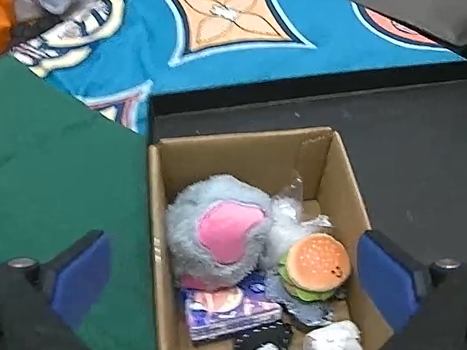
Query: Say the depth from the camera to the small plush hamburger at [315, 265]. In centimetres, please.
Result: 35.2 centimetres
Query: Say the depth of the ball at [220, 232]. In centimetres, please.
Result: 35.3 centimetres
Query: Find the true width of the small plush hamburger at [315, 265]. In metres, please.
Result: 0.054 metres
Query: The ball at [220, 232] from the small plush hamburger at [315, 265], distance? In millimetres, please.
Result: 74 millimetres
